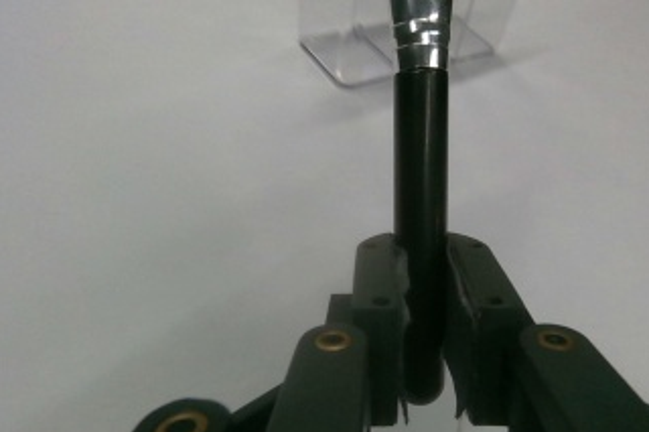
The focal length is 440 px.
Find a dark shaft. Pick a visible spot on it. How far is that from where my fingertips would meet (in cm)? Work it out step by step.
Where the fingertips would meet: at (415, 273), depth ≈ 11.4 cm
Dark shaft: at (420, 84), depth ≈ 7.8 cm
Ahead = object depth − fingertip depth = 7.8 − 11.4 = -3.6 cm
Right of the fingertips ≈ -0.2 cm
Down from the fingertips ≈ -3.6 cm
Total distance = √(ahead² + right² + down²) = √((-3.6)² + (-0.2)² + (-3.6)²) = 5.1 cm
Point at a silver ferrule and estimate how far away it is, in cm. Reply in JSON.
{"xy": [416, 55], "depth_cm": 7.8}
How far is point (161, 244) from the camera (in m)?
0.172
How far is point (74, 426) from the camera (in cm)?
13.0
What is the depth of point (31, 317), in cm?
14.8
